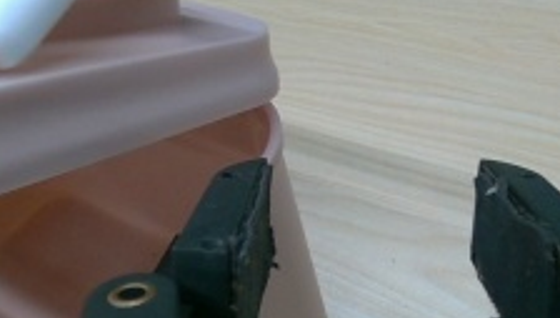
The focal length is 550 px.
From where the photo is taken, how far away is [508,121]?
30.9 centimetres

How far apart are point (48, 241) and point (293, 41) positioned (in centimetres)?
21.8

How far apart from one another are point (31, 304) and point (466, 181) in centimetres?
23.6

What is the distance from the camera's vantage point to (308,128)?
341 millimetres

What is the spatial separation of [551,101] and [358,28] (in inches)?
6.08

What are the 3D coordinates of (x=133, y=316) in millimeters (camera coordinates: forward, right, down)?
(62, -16, 18)

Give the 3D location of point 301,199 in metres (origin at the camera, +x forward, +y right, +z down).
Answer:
(0.303, 0.012, 0.022)

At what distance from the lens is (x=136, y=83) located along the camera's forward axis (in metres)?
0.109

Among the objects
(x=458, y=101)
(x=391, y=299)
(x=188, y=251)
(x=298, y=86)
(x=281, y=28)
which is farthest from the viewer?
(x=281, y=28)

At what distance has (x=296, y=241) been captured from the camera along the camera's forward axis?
0.179m

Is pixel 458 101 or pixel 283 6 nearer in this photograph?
pixel 458 101

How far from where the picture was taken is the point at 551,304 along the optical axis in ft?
0.226

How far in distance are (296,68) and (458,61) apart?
4.43 inches

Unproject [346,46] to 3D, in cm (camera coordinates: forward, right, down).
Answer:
(39.7, 4.9, -8.2)

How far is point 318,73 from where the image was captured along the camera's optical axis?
37.9 cm

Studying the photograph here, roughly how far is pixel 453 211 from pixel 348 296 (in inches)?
2.81

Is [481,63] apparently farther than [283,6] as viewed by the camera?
No

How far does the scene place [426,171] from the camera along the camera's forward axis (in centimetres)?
29.6

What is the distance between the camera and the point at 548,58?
34.0 centimetres

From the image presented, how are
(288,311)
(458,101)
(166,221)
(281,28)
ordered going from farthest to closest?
(281,28), (458,101), (166,221), (288,311)

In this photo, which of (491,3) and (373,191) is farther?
(491,3)

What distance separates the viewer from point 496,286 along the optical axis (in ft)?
0.284

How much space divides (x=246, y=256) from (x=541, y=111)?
288 millimetres
